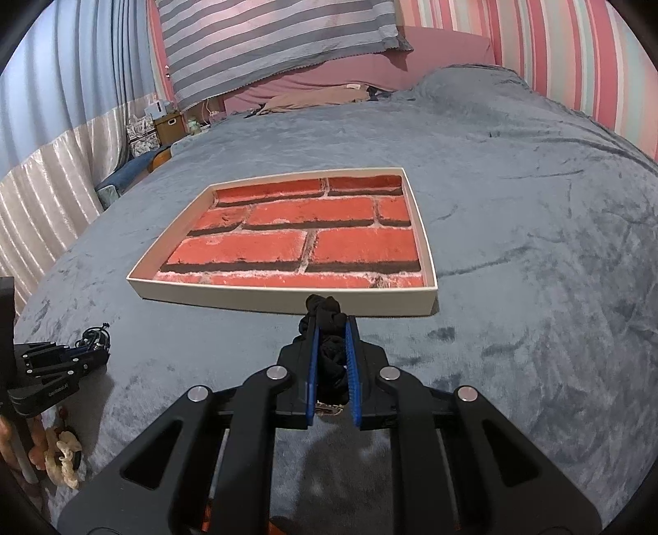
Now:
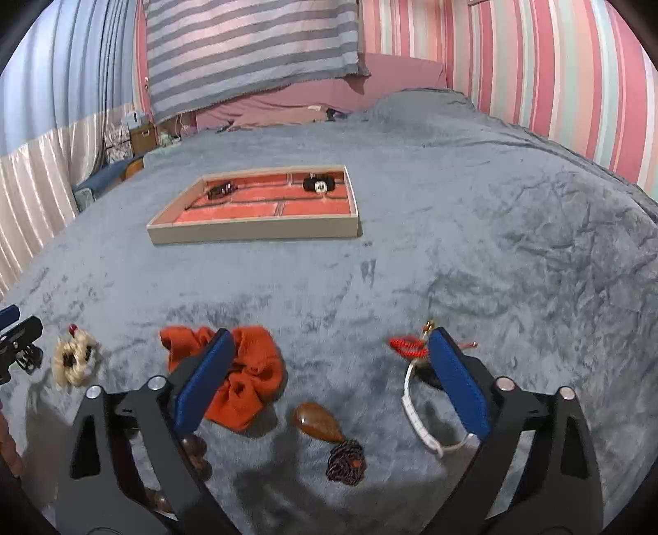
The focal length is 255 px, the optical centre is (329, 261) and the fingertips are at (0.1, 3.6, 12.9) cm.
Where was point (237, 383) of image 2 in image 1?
out of view
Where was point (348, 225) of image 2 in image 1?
[420, 301]
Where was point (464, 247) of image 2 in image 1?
[574, 334]
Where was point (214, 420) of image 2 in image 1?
out of view
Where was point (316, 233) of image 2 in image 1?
[370, 310]
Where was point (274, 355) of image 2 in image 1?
out of view
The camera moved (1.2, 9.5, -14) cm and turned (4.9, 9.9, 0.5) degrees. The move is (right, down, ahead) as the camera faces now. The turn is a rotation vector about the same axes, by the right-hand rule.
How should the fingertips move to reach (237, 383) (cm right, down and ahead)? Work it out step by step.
In image 1: out of view, so can't triangulate
Depth: about 15.2 cm
Right of the camera: about -6.2 cm
Down from the camera: about 8.3 cm
From the fingertips = (right, down, depth) - fingertips = (-6.2, 8.3, 15.2) - (0.1, 3.6, 12.9) = (-6.3, 4.7, 2.3) cm
Would closing now pinch that exact spot? no
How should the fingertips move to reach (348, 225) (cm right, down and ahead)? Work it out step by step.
In image 1: (420, 301)
Lens distortion: small
With the camera's turn undone = (420, 301) rotated by (-4.9, -9.9, -0.5) degrees = (374, 321)
Shift in y = 321 - 225 = 96 px
Pixels from centre = 321 - 261 = 60 px
Depth = (focal length * move down - pixels from centre * move ahead) / shift = (255 * 9.5 - 60 * (-14)) / 96 = (2422.5 - (-840)) / 96 = 3262.5 / 96 = 34.0 cm
Right of the camera: about 2.7 cm
Down from the camera: about -4.8 cm
From the fingertips = (right, down, depth) - fingertips = (2.7, -4.8, 34.0) - (0.1, 3.6, 12.9) = (2.6, -8.4, 21.1) cm
Would closing now pinch that exact spot? no
